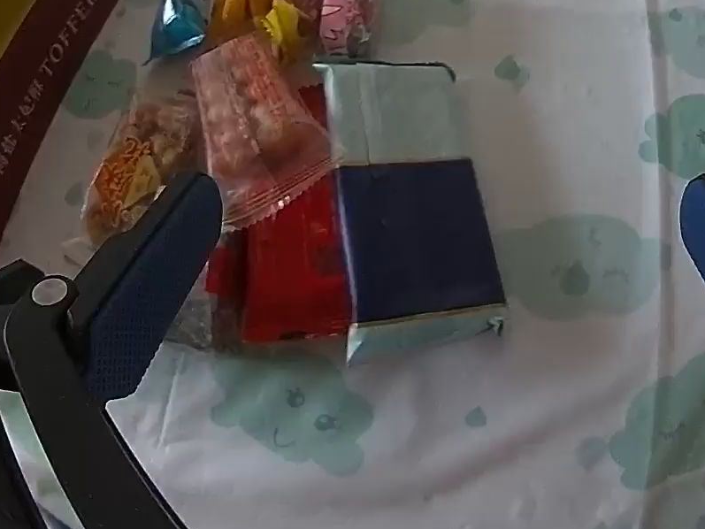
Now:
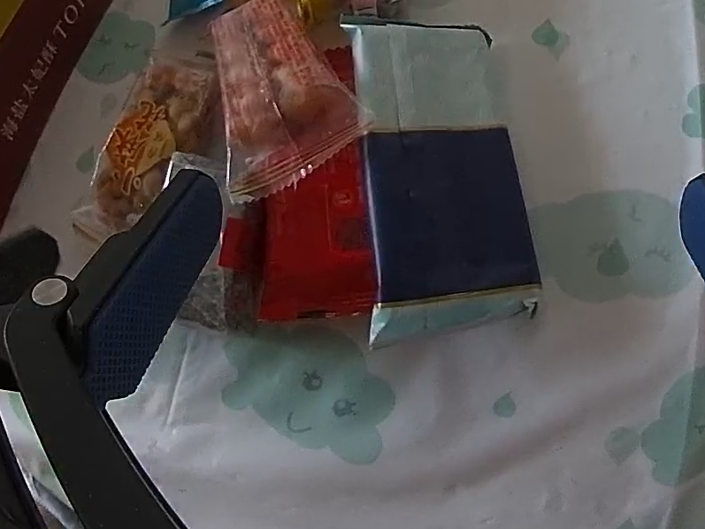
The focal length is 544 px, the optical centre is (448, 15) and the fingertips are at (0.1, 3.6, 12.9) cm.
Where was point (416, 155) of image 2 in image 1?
[385, 186]
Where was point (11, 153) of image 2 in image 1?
[2, 187]
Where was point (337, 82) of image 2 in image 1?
[311, 119]
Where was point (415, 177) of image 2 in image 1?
[385, 206]
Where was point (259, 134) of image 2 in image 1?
[239, 168]
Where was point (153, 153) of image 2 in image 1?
[139, 187]
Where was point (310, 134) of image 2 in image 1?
[286, 168]
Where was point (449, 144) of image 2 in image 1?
[417, 175]
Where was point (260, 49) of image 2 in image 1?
[238, 89]
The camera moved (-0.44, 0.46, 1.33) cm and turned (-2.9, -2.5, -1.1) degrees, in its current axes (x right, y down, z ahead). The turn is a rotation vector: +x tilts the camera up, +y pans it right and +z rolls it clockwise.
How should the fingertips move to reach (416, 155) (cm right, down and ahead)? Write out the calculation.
In image 1: (385, 186)
Lens distortion: small
With the camera's turn undone = (385, 186) rotated by (2.9, 2.5, 1.1) degrees = (407, 155)
Shift in x = 407 − 416 = -9 px, too small to triangulate
Depth by eye ≈ 17.4 cm
Right of the camera = (x − centre x) × depth / focal length = (416 − 448) × 17.4 / 544 = -1.0 cm
Down from the camera = (y − centre y) × depth / focal length = (155 − 15) × 17.4 / 544 = 4.5 cm
Offset = (right, down, depth) − fingertips = (-1.0, 4.5, 17.4) − (0.1, 3.6, 12.9) = (-1.1, 0.9, 4.5) cm
Between the fingers? no
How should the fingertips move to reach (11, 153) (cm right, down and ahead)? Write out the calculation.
In image 1: (2, 187)
Lens distortion: too large to triangulate
Depth by eye ≈ 19.5 cm
Right of the camera ≈ -21.3 cm
Down from the camera ≈ 6.7 cm
Offset = (right, down, depth) − fingertips = (-21.3, 6.7, 19.5) − (0.1, 3.6, 12.9) = (-21.4, 3.1, 6.6) cm
Between the fingers? no
